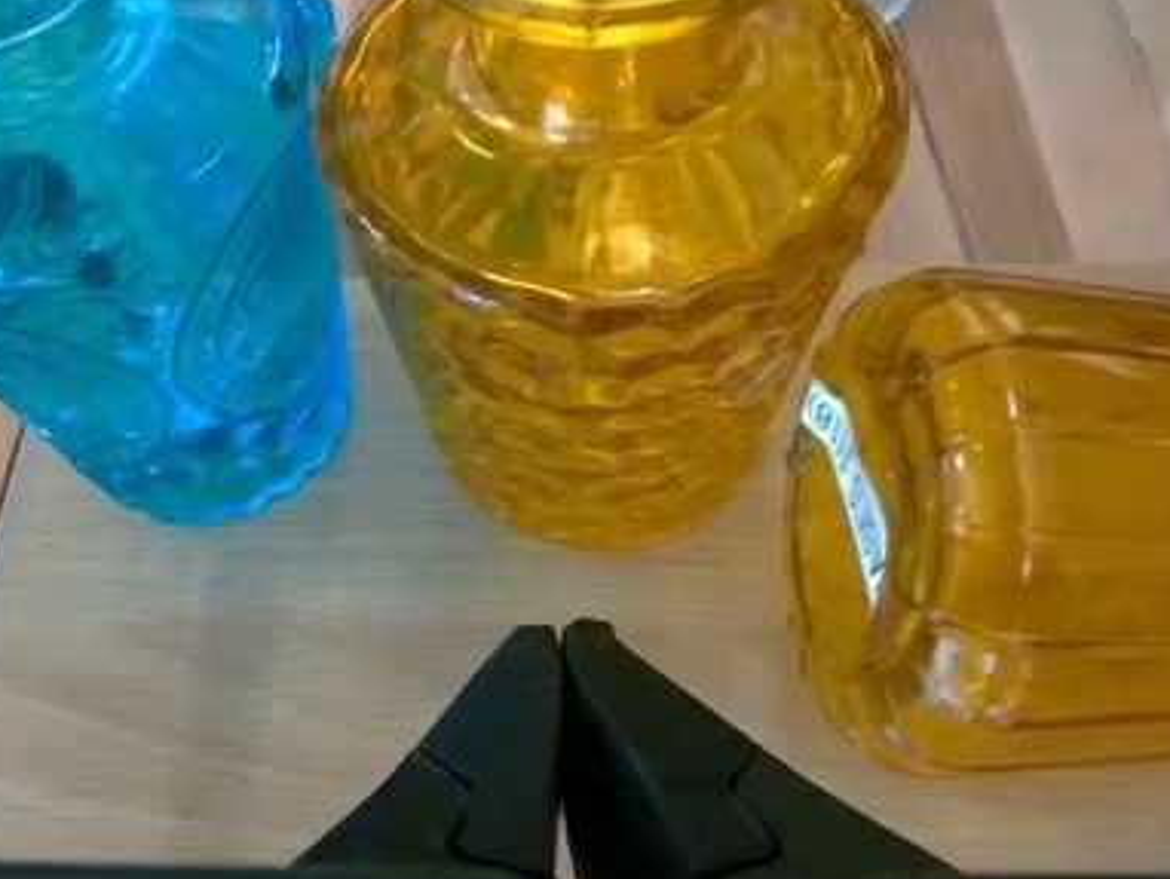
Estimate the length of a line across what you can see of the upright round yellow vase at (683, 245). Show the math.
True size ≈ 6.4 cm
Edge pixels: (353, 245), (862, 245)
Size in the image = 862 − 353 = 509 px
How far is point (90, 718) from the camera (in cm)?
16.7
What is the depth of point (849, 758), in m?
0.15
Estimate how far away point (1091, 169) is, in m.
0.40
